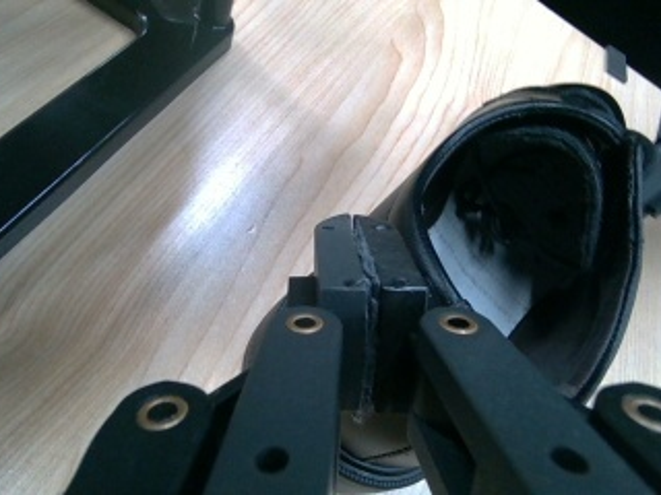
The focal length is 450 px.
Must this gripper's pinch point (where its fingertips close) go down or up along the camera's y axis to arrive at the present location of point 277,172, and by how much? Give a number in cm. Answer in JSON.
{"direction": "up", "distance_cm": 3.9}

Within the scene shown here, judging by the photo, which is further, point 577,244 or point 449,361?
point 577,244

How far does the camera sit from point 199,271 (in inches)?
7.05

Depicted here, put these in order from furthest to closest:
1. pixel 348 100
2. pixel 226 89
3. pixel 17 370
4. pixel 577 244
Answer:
pixel 348 100 > pixel 226 89 > pixel 577 244 > pixel 17 370

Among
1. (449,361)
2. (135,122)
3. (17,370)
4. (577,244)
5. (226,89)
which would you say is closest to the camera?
(449,361)

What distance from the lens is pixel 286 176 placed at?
218mm

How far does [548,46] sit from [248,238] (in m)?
0.344

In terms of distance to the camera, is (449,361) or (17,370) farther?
(17,370)

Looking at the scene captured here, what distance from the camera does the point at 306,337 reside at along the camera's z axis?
2.83 inches

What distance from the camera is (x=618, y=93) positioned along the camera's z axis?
402 millimetres

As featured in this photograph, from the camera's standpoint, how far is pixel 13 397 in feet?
0.446

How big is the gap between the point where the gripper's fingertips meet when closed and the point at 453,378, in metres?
0.052

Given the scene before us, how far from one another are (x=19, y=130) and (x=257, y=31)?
14.5 centimetres

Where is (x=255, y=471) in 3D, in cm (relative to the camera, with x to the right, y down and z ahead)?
(-0.8, 2.4, 4.8)

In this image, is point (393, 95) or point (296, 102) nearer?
point (296, 102)

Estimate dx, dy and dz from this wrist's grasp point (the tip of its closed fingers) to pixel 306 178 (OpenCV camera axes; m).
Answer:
(-0.016, -0.036, 0.111)

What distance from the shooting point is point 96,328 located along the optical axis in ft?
0.506

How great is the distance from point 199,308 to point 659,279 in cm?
29.5

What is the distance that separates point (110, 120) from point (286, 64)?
11.0 centimetres

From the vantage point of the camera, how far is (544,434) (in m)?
0.054

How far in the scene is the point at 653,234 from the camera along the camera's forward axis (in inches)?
12.70

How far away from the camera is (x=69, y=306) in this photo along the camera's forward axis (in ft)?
0.506

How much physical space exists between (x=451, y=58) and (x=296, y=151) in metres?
0.165

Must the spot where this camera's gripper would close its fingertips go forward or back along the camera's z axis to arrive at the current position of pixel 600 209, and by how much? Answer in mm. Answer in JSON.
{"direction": "forward", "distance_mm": 48}

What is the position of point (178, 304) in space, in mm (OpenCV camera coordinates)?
(-59, 22, 170)

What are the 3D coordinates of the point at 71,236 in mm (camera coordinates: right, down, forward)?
(-99, -4, 165)

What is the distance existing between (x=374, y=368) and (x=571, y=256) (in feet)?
0.382
